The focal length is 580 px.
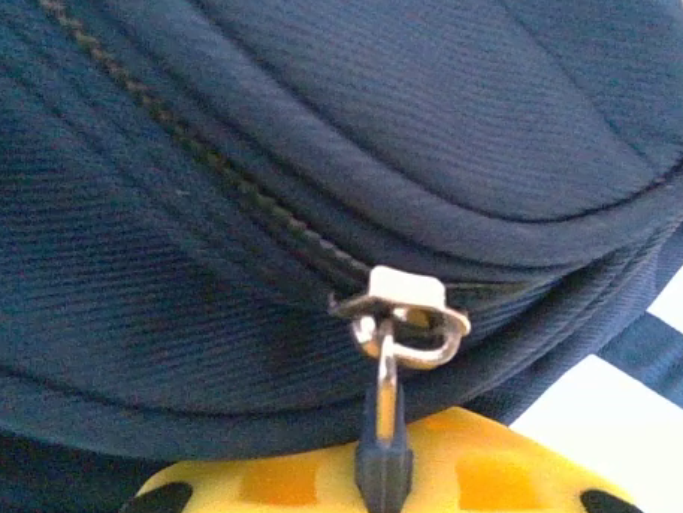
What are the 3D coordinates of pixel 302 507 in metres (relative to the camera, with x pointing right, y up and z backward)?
(-0.004, -0.026, -0.061)

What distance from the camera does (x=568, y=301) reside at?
7.8cm

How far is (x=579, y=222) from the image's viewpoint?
6.7 centimetres

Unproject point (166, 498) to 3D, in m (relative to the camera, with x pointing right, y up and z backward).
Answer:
(-0.018, -0.026, -0.063)

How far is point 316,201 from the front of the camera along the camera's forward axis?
0.205ft

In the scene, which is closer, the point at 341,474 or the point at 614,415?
the point at 341,474

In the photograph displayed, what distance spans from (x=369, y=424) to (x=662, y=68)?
2.18 inches

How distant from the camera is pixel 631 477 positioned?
0.21 m

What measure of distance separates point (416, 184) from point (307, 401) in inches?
1.20

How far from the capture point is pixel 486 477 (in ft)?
0.23

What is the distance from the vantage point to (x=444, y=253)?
2.54 inches

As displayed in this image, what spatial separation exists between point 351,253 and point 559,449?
0.16m

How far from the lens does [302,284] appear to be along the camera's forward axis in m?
0.07

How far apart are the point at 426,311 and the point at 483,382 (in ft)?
0.07

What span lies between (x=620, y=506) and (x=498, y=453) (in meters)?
0.01

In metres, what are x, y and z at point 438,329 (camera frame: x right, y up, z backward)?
(0.011, -0.008, -0.065)

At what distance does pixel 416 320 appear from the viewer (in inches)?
2.53

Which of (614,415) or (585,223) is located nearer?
(585,223)

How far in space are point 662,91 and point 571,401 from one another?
5.86 inches

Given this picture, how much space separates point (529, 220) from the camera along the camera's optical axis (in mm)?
65

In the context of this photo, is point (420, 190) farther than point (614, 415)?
No
